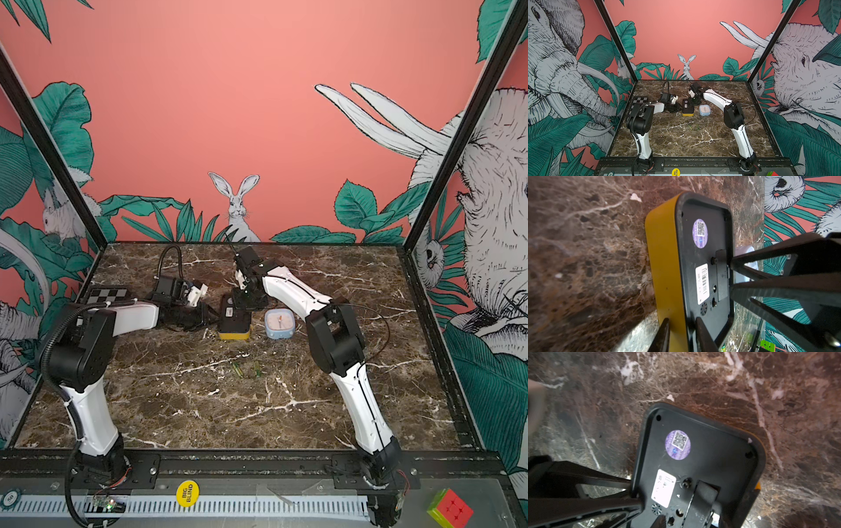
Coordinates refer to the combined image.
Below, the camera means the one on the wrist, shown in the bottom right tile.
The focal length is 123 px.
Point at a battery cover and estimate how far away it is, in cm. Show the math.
Position in the image: (699, 508)
Edge pixels: (687, 508), (709, 516)
Apparent size = √((709 − 687)² + (516 − 508)²) = 23 px
True size ≈ 2.0 cm
Depth = focal length × true size / apparent size = 123 × 2.0 / 23 = 10.7 cm
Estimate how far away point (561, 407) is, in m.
0.196
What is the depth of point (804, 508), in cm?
11.2
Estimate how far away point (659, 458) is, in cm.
11.3
